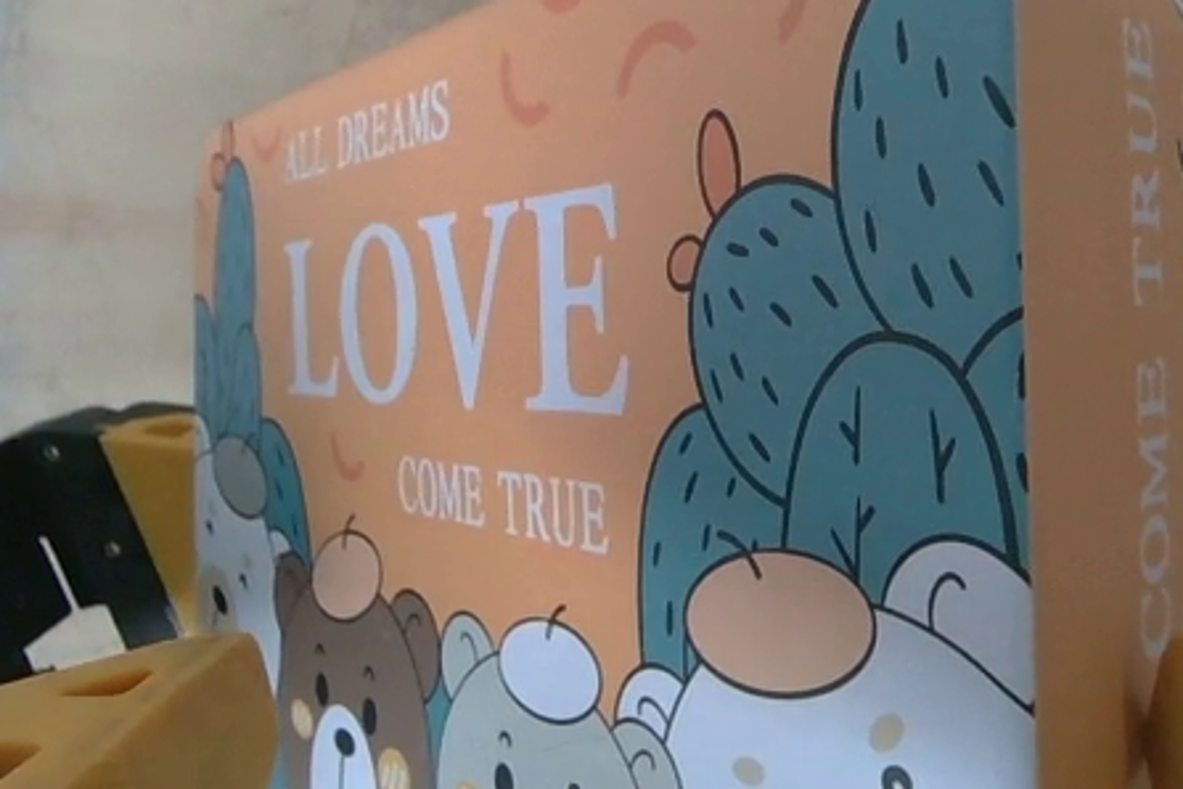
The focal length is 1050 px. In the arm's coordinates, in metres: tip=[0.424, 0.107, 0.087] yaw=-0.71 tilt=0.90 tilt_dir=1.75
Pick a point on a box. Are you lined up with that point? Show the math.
Box: at (655, 366)
Spot straight below the gripper: (722, 677)
Error right in the picture ≈ -0.007 m
Error up in the picture ≈ 0.028 m
Picture right, in the arm's axes = (cos(yaw), sin(yaw)) = (cos(-0.71), sin(-0.71)) = (0.758, -0.652)
Picture up, in the arm's axes = (-sin(yaw), cos(yaw)) = (0.652, 0.758)
Move = error right · picture right + error up · picture up = -0.007 · (0.758, -0.652) + 0.028 · (0.652, 0.758) = (0.013, 0.026) m
Goal = tip + move = (0.424, 0.107) + (0.013, 0.026) = (0.437, 0.133) m
Distance to move = √(0.013² + 0.026²) = 0.029 m
Lined up (within 0.02 m)? 0.029 ≥ 0.02, so no
